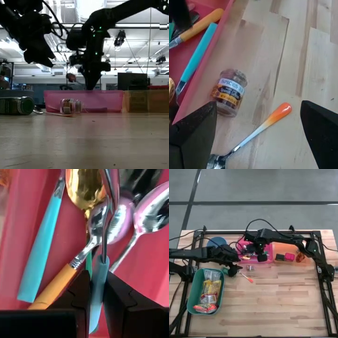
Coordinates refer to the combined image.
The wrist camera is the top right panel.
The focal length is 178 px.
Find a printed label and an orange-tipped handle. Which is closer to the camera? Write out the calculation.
Printed label: pixel (229, 91), depth ≈ 21.6 cm
Orange-tipped handle: pixel (255, 131), depth ≈ 24.0 cm
Comparison: 21.6 < 24.0
Answer: printed label
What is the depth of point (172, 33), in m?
0.271
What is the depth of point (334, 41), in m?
0.345
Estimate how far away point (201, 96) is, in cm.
24.8
